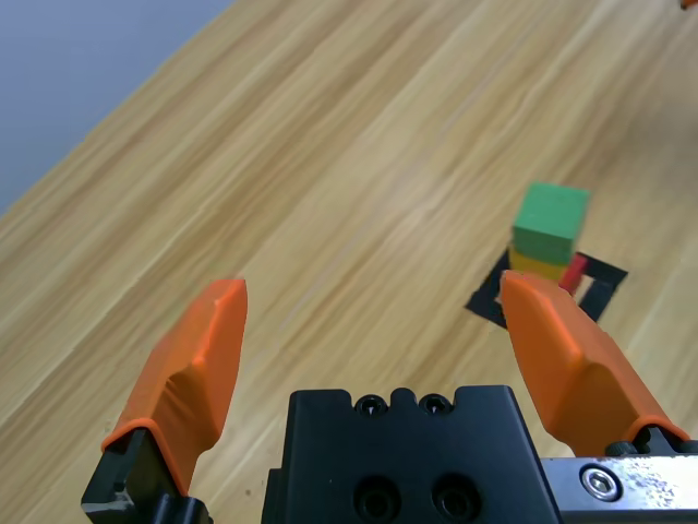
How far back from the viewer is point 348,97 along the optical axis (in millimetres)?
639

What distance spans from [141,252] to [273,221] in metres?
0.218

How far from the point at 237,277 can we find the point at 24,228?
529mm

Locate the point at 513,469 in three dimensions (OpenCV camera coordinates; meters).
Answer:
(0.026, 0.032, 0.067)

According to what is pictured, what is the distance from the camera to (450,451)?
0.230 ft

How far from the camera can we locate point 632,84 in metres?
0.472

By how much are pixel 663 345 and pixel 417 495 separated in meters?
0.363

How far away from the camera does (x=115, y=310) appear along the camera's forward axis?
58.0 cm

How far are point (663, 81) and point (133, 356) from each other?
686 millimetres

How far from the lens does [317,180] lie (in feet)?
1.869

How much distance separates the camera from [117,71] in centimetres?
86.2

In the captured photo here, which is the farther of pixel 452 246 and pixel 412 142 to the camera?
pixel 412 142

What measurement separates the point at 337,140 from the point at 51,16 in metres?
0.595

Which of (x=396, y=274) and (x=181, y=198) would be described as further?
(x=181, y=198)

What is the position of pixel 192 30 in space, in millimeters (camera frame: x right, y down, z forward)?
(-340, -515, 930)

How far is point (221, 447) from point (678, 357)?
0.408 metres

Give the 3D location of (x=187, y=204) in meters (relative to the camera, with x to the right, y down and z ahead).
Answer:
(-0.242, -0.091, 0.644)

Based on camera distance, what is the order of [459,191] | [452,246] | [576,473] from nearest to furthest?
[576,473], [452,246], [459,191]

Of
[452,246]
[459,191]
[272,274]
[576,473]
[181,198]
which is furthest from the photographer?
[181,198]

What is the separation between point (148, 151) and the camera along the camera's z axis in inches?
30.12

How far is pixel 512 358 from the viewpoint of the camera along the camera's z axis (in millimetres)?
371

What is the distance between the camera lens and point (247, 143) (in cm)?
67.0

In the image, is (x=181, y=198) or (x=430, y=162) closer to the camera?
(x=430, y=162)
